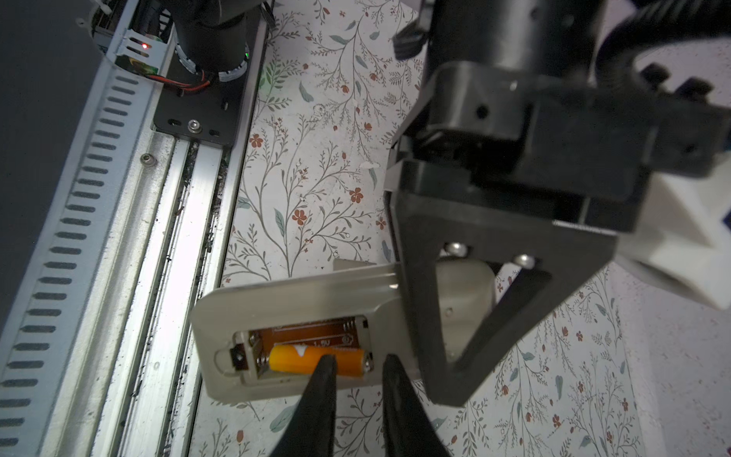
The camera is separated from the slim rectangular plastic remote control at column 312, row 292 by 103mm.
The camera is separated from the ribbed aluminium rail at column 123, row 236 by 219mm.
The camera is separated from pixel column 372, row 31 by 400mm.
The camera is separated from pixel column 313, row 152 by 313mm.
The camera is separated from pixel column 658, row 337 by 516mm.
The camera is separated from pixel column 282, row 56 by 322mm.
